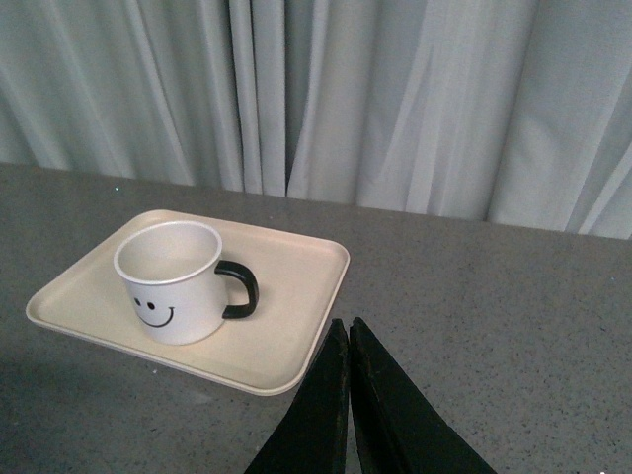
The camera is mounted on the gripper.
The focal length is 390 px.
What's the depth to the surface at column 275, row 121, in mm? Roughly is fine. Format: JSON
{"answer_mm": 539}
Need depth of the surface at column 459, row 145 from the camera. [mm] Roughly is fine. Format: JSON
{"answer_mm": 507}
Is the gap between the camera and the surface at column 148, row 68 smaller than 1000 mm? Format: JSON
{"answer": true}
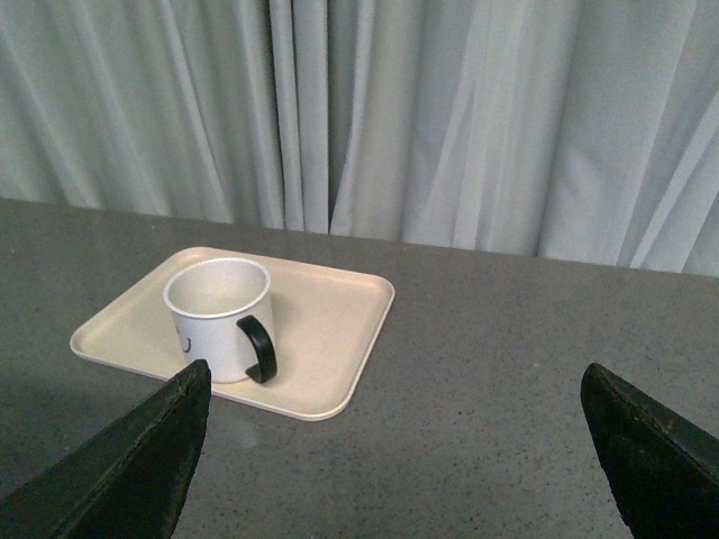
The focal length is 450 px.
What's the depth to the surface at column 353, row 422, in mm? Roughly is fine. Format: JSON
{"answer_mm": 380}
Need depth of the surface at column 254, row 368 from the camera. [mm] Roughly is fine. Format: JSON
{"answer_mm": 409}
Is the gap between the camera and the surface at column 211, row 294 smaller than 300 mm? Format: JSON
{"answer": false}
